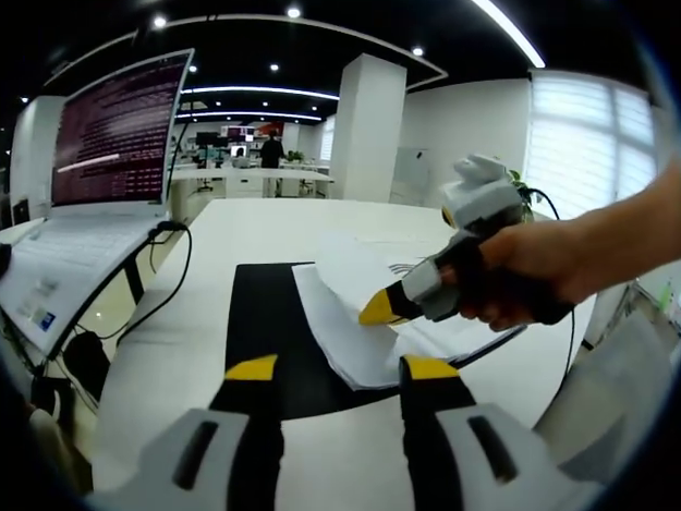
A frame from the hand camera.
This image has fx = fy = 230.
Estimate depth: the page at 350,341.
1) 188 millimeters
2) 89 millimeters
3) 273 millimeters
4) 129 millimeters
3
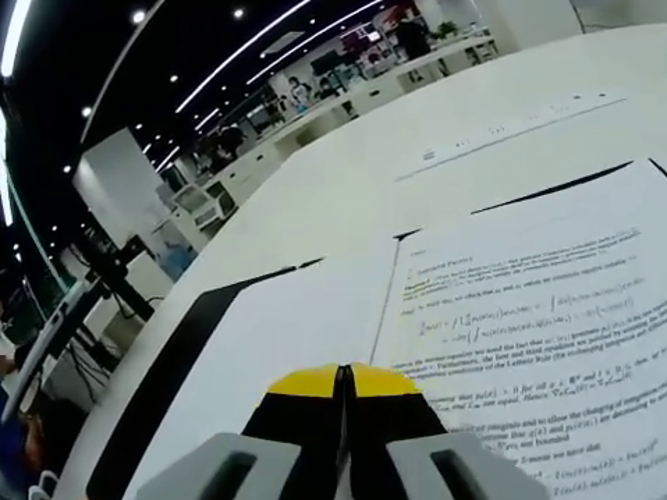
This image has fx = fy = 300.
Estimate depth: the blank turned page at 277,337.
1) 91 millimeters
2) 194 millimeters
2
